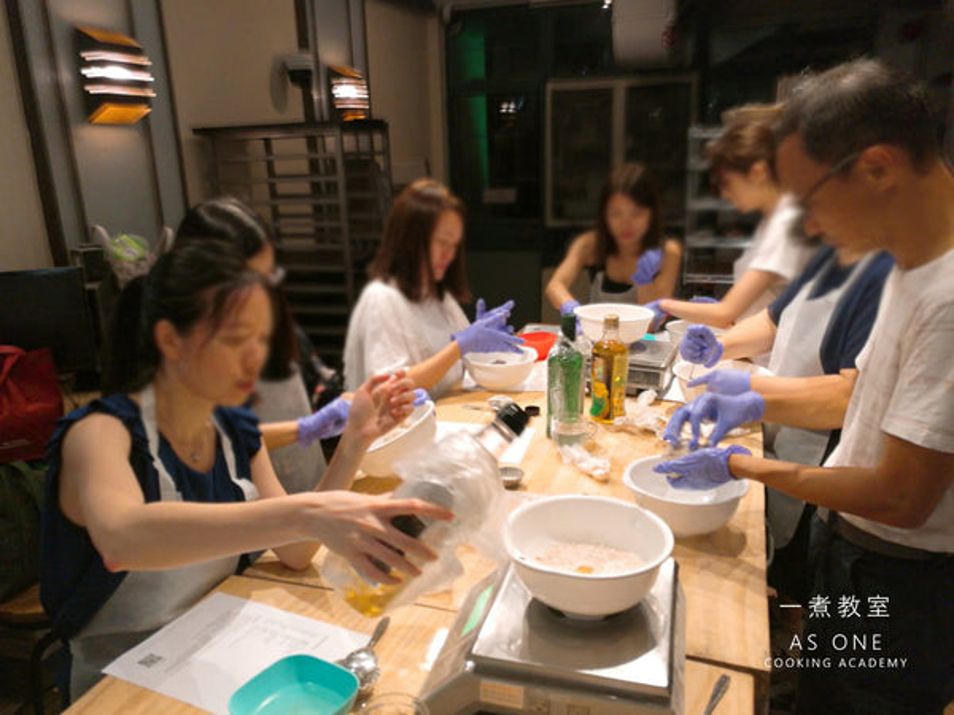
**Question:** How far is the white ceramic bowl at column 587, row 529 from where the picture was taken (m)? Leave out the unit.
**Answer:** 0.926

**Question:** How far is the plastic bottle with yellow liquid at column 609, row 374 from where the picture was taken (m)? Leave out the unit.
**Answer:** 1.565

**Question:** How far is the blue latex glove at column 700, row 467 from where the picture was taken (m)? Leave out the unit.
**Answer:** 1.202

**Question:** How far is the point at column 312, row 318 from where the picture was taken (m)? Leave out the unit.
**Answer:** 0.685

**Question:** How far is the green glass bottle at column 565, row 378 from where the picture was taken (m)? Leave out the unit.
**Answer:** 1.426

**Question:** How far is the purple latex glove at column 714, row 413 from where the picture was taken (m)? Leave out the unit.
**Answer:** 1.405

